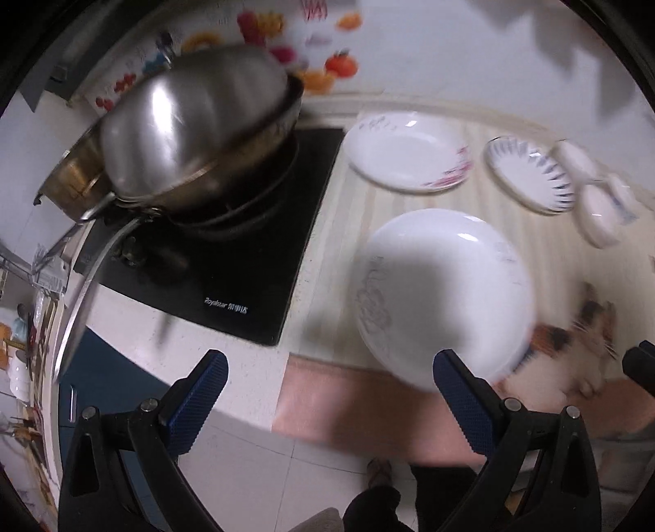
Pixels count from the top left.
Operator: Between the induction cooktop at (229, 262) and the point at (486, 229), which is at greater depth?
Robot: The induction cooktop at (229, 262), by depth.
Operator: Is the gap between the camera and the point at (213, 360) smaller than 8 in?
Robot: Yep
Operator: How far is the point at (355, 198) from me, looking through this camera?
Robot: The depth is 334 mm.
